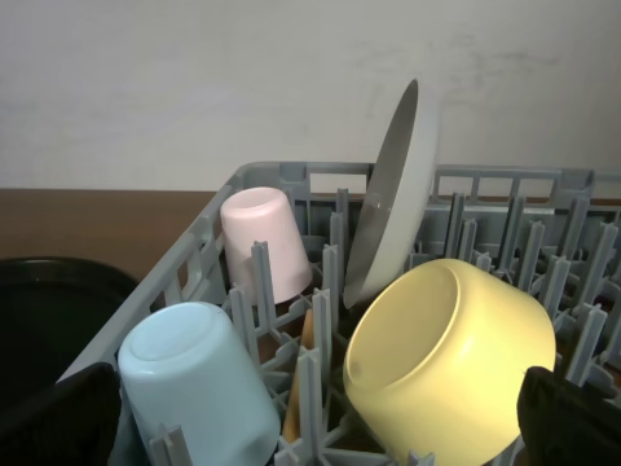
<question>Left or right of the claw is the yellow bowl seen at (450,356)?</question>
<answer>right</answer>
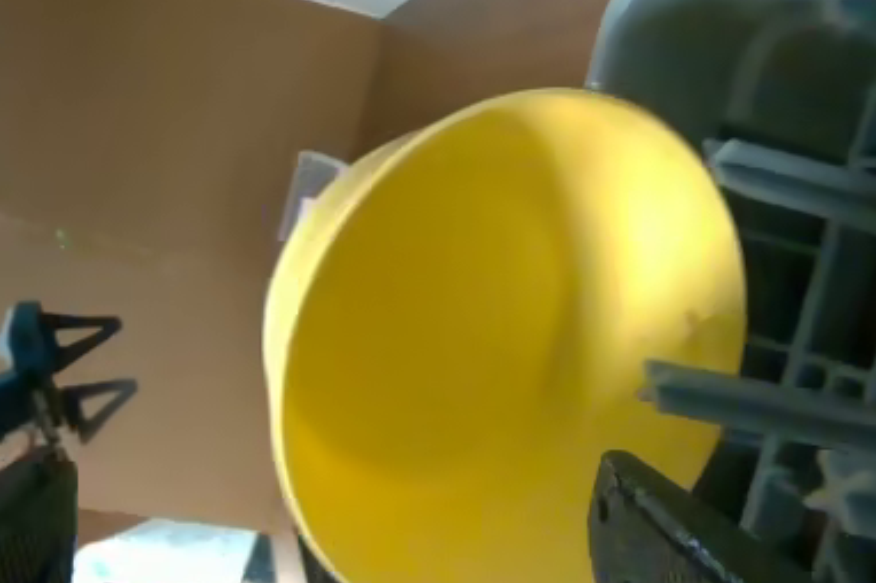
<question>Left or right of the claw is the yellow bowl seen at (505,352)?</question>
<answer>right</answer>
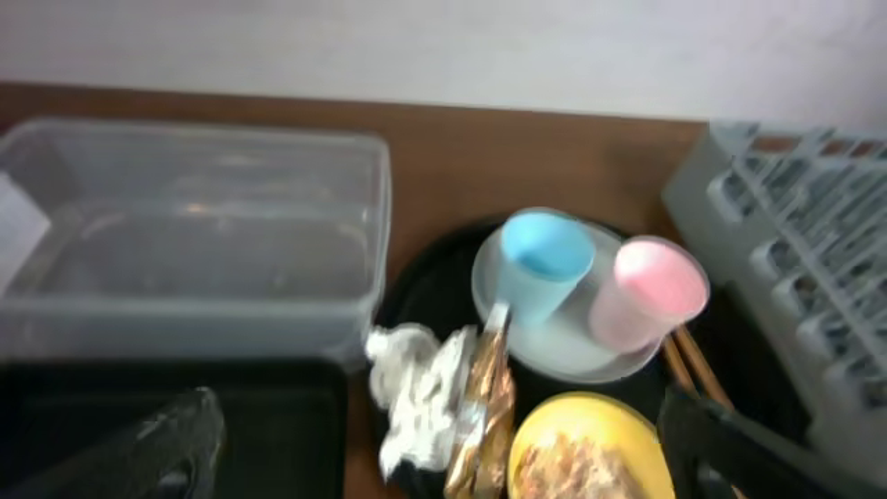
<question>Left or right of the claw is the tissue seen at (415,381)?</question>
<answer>left</answer>
